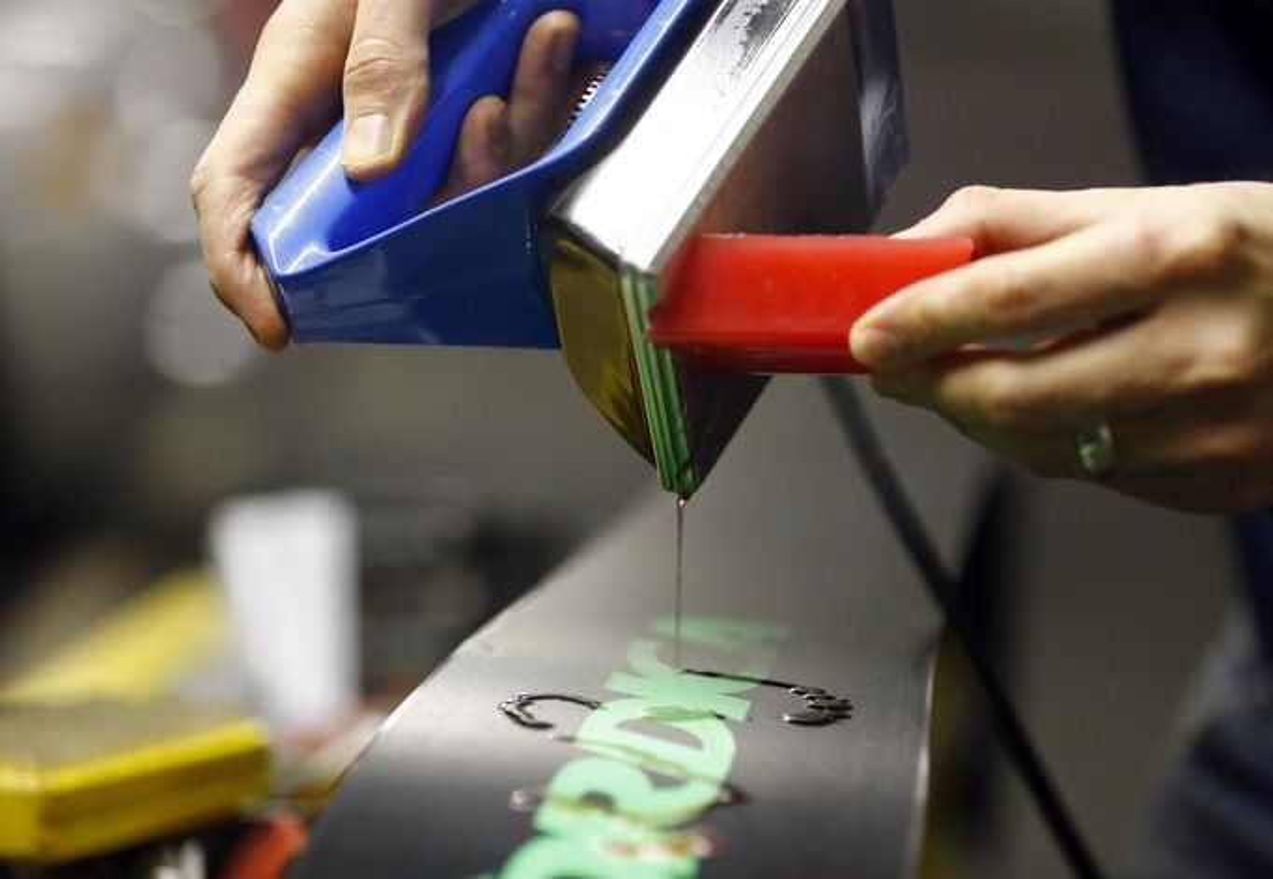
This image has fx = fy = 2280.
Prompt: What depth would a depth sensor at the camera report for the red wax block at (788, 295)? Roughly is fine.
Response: 53 centimeters

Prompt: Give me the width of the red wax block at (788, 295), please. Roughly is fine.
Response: 3 centimeters

